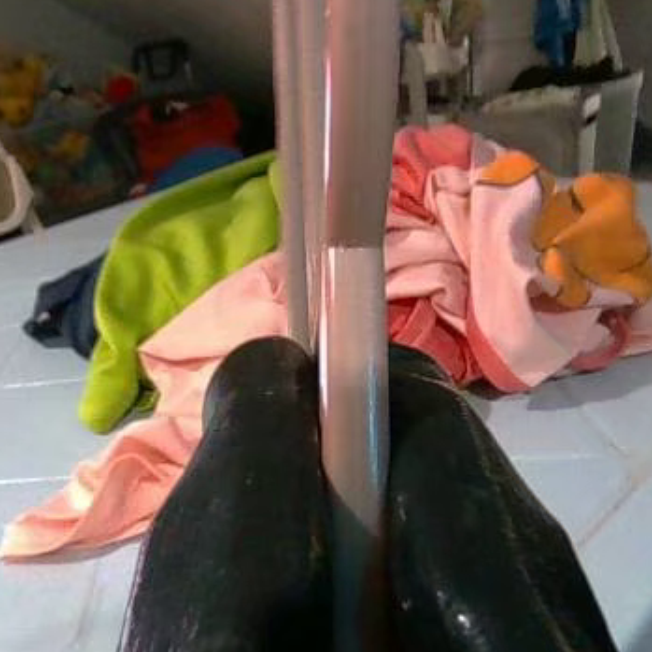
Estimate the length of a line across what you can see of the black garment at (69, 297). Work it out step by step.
Actual size ≈ 5.9 cm
Edge pixels: (55, 346), (78, 267)
Apparent size = √((78 − 55)² + (346 − 267)²) = 82 px
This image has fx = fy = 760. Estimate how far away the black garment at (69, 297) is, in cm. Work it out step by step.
Depth = focal length × actual size / apparent size = 760 × 5.9 / 82 = 54.7 cm
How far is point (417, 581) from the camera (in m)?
0.061
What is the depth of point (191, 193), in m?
0.557
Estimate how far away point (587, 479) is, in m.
0.325
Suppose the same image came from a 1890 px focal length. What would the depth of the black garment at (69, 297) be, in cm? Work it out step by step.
Depth = focal length × actual size / apparent size = 1890 × 5.9 / 82 = 136.0 cm
